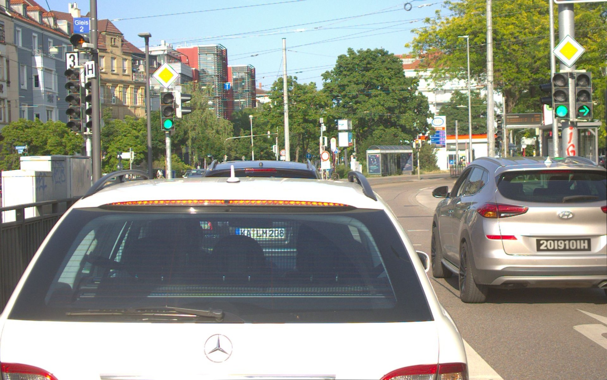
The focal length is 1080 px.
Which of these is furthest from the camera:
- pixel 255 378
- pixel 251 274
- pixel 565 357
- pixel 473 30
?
pixel 473 30

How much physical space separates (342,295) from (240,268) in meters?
0.49

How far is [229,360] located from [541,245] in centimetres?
831

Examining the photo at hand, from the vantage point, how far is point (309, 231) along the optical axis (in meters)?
3.69

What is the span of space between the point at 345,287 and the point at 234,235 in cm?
41

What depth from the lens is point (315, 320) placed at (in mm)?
3377

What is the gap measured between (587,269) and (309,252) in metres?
8.00

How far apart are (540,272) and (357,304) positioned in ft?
25.0

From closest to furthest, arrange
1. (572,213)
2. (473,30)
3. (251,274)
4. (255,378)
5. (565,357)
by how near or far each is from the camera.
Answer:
(255,378) → (251,274) → (565,357) → (572,213) → (473,30)

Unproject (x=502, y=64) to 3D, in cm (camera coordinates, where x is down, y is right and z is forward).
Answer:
(-797, 1323, 7133)

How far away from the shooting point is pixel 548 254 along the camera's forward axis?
11.7m

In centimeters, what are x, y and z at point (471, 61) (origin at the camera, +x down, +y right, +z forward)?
(-779, 1069, 6825)

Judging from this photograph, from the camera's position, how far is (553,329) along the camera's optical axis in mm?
10584

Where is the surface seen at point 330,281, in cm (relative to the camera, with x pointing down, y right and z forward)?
(30, 9, 347)

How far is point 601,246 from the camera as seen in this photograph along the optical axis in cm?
1128

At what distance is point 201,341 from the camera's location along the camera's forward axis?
3.26 meters

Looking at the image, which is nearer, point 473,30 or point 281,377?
point 281,377

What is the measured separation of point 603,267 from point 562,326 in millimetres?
967

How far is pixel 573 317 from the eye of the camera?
1106 cm

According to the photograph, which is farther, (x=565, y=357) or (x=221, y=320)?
(x=565, y=357)

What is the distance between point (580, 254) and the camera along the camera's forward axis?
11.0m

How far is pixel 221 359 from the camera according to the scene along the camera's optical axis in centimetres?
330

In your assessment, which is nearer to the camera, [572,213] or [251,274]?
[251,274]
